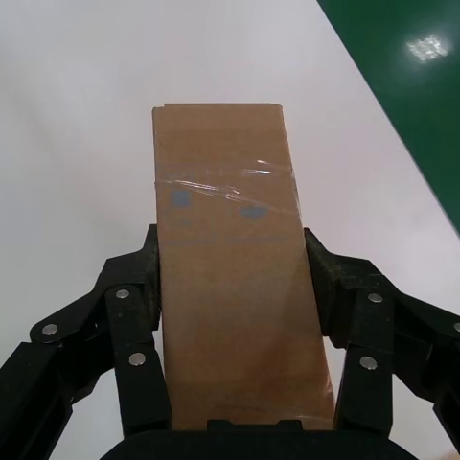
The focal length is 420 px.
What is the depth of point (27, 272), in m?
0.383
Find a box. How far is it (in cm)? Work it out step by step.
Pixel: (232, 278)
Edge pixels: (161, 271), (308, 263)
Apparent size = sqrt((308 - 161)^2 + (271 - 263)^2) = 147 px
Physical size ≈ 4.9 cm
Distance = focal length * physical size / apparent size = 420 * 4.9 / 147 = 14.0 cm
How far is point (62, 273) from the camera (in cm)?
38.1
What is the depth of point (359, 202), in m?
0.403
